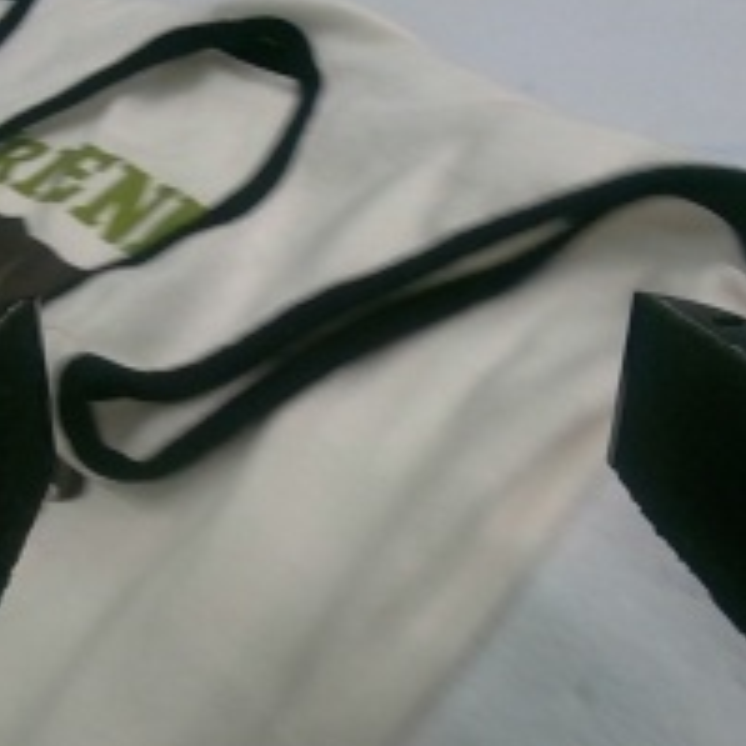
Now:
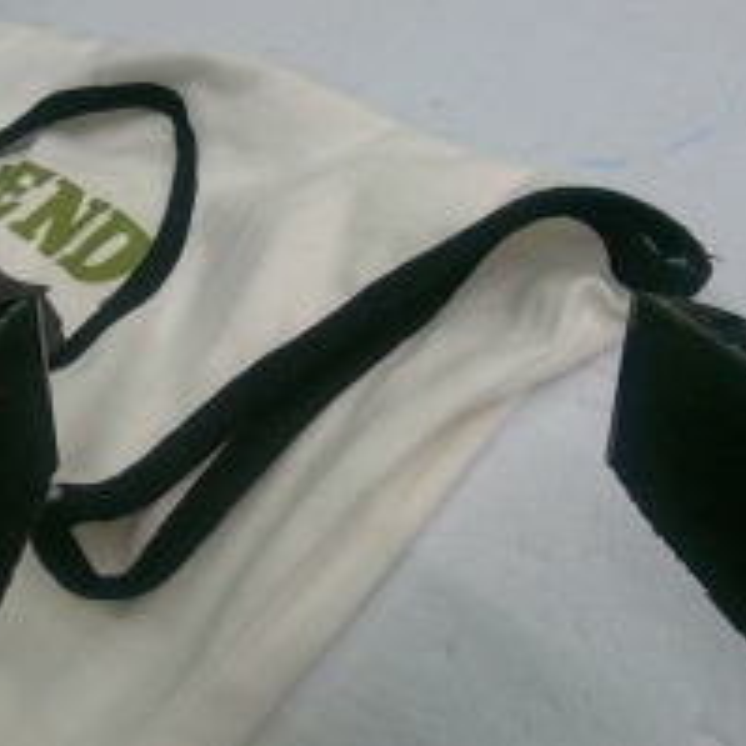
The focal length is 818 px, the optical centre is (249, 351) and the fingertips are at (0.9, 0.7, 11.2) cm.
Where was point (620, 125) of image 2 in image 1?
[741, 109]
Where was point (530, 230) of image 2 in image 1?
[637, 213]
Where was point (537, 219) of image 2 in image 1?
[642, 199]
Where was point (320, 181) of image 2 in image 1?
[400, 160]
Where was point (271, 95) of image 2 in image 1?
[350, 70]
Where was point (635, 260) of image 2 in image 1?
out of view
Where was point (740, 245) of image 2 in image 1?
out of view
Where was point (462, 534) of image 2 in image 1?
[586, 559]
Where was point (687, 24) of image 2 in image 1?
out of view
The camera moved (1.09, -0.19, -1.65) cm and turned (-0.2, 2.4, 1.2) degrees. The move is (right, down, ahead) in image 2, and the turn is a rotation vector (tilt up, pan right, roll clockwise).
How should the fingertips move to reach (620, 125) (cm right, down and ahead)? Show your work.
Same point in image 1: (741, 109)
Lens distortion: small
With the camera's turn undone = (741, 109) rotated by (0.2, -2.4, -1.2) degrees = (691, 102)
Parallax in x = 691 − 620 = 71 px
Pixels from centre = 691 − 249 = 442 px
Depth = (focal length × move right − pixels from centre × move ahead) ÷ parallax = (818 × 1.09 − 442 × (-1.65)) ÷ 71 = (891.62 − (-729.3)) ÷ 71 = 1620.92 ÷ 71 = 22.8 cm
Right of the camera = (x − centre x) × depth ÷ focal length = (620 − 249) × 22.8 ÷ 818 = 10.3 cm
Down from the camera = (y − centre y) × depth ÷ focal length = (125 − 351) × 22.8 ÷ 818 = -6.3 cm
Offset = (right, down, depth) − fingertips = (10.3, -6.3, 22.8) − (0.9, 0.7, 11.2) = (9.4, -7.0, 11.6) cm
Would the fingertips close on that exact spot? no
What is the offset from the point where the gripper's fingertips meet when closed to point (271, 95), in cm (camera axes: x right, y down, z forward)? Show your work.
Same point in image 1: (350, 70)
Lens distortion: small
With the camera's turn undone = (350, 70) rotated by (0.2, -2.4, -1.2) degrees = (310, 66)
Parallax in x = 310 − 271 = 39 px
Pixels from centre = 310 − 249 = 61 px
Depth = (focal length × move right − pixels from centre × move ahead) ÷ parallax = (818 × 1.09 − 61 × (-1.65)) ÷ 39 = (891.62 − (-100.65)) ÷ 39 = 992.27 ÷ 39 = 25.4 cm
Right of the camera = (x − centre x) × depth ÷ focal length = (271 − 249) × 25.4 ÷ 818 = 0.7 cm
Down from the camera = (y − centre y) × depth ÷ focal length = (95 − 351) × 25.4 ÷ 818 = -7.9 cm
Offset = (right, down, depth) − fingertips = (0.7, -7.9, 25.4) − (0.9, 0.7, 11.2) = (-0.2, -8.6, 14.2) cm
Would the fingertips close on that exact spot? no
